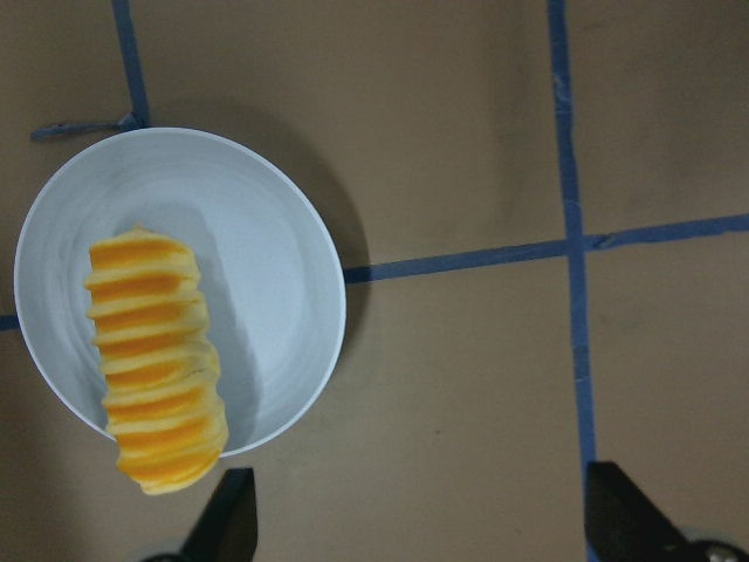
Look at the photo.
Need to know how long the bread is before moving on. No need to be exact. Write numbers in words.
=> fifteen centimetres
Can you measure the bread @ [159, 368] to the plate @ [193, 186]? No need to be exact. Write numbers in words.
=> eleven centimetres
